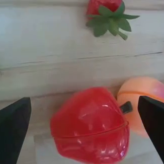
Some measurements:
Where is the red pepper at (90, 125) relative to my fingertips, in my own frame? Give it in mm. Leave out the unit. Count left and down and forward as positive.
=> -3, 12, -8
